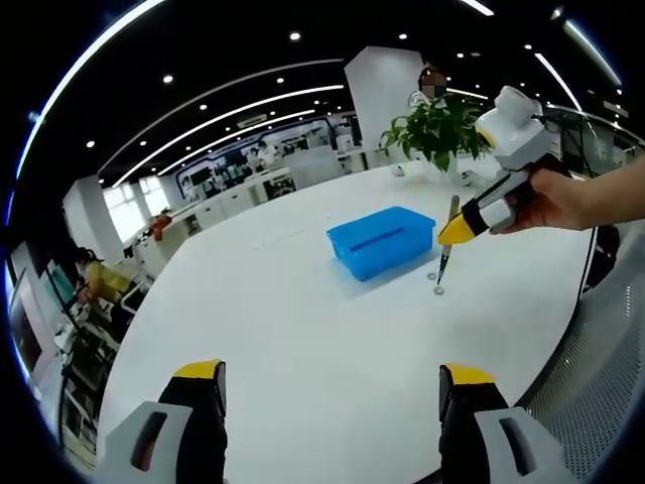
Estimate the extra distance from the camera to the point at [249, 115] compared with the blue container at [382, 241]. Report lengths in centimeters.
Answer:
364.5 cm
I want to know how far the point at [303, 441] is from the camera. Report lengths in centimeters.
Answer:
14.7 cm
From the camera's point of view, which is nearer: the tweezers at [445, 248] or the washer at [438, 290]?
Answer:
the tweezers
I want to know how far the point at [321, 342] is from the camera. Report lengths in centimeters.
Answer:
25.2 cm
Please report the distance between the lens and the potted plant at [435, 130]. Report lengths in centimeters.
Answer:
49.9 cm
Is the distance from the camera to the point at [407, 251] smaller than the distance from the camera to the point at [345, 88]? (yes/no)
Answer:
yes
